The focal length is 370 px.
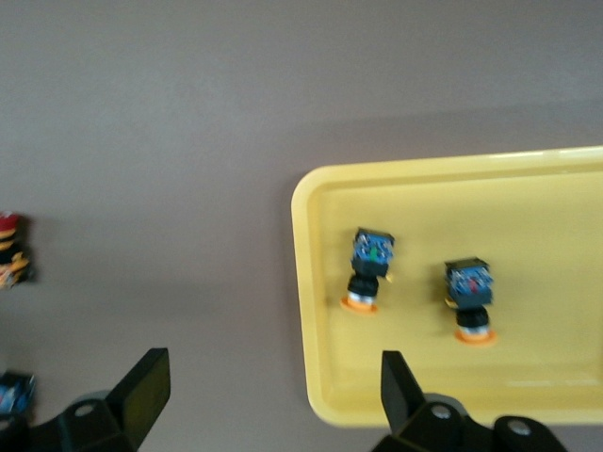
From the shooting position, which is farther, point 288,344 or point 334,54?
point 288,344

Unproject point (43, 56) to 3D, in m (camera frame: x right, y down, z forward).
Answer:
(-0.255, -0.168, 0.354)

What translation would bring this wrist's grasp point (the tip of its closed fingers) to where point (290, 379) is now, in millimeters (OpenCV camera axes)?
(-4, 108, 237)

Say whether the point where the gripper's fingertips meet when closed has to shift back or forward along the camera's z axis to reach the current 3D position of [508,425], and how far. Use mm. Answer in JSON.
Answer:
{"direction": "back", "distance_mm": 66}

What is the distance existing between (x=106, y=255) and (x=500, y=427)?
39.5 cm

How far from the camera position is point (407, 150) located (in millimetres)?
343

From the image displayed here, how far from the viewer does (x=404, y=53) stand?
1.071ft

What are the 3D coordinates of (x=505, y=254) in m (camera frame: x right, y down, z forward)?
(0.197, 0.027, 0.355)

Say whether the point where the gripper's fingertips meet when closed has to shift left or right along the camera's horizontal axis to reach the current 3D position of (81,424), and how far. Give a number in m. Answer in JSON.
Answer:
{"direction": "left", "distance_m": 0.051}

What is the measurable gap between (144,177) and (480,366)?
399 millimetres

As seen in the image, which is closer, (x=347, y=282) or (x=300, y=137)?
(x=300, y=137)

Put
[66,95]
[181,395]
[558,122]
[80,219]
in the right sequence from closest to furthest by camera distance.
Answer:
[558,122], [66,95], [80,219], [181,395]

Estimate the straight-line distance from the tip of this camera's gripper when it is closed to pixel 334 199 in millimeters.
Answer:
216

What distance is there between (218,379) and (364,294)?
0.649ft

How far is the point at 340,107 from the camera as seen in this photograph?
340mm

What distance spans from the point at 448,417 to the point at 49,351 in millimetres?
471

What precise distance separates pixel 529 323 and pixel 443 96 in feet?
0.793

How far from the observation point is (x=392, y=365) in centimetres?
13.2

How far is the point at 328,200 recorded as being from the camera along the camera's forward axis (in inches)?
14.06

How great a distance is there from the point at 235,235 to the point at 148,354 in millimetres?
235

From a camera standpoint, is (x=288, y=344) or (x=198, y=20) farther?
(x=288, y=344)

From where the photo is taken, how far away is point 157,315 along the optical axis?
0.399 m

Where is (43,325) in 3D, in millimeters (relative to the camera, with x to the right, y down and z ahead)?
(-298, 112, 413)

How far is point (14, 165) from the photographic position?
1.241 feet

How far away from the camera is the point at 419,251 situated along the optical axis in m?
0.361

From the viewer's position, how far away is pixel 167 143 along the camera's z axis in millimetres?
360

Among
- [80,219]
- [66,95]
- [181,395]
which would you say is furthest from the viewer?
[181,395]
